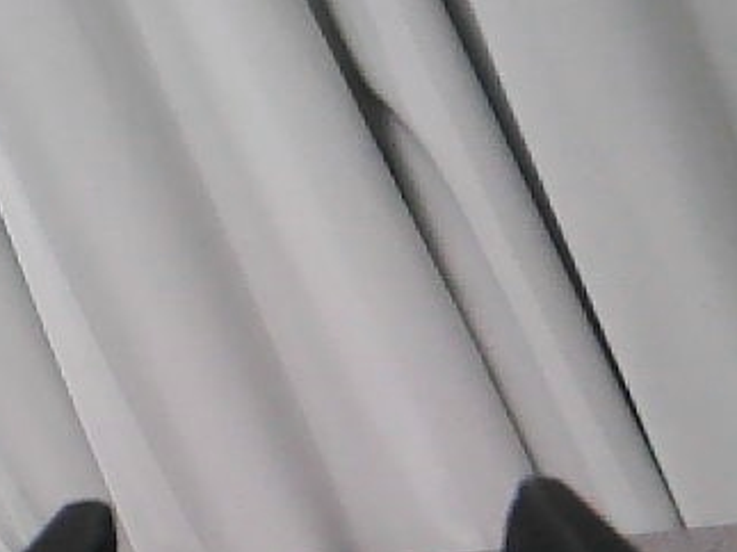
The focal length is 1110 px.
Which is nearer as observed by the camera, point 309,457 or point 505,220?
point 505,220

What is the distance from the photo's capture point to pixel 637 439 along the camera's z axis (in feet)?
2.133

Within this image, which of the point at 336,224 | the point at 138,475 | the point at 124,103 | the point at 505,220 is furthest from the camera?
the point at 138,475

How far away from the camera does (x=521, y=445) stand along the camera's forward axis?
69.7 cm

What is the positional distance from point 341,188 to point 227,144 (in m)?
0.103

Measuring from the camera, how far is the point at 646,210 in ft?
1.953

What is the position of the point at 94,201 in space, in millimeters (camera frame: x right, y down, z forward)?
(-191, -52, 771)

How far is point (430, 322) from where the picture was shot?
27.12 inches

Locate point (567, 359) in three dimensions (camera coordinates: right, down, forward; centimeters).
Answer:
(11.3, 4.7, 64.5)

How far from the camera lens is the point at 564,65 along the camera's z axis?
0.587 metres

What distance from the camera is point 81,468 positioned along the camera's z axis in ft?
2.899

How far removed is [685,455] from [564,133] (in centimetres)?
19.2

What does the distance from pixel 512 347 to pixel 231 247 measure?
0.710 ft

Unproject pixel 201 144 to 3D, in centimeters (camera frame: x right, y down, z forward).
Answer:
(-11.4, -8.9, 75.5)

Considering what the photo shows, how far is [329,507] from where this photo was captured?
2.606 feet

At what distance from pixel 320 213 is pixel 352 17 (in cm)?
12.1

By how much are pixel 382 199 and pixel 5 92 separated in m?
0.287

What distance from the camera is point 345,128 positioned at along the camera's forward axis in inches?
26.76

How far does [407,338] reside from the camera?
2.281 feet

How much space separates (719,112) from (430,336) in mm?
214

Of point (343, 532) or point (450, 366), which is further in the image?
point (343, 532)

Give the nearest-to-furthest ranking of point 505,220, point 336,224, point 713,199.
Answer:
point 713,199
point 505,220
point 336,224
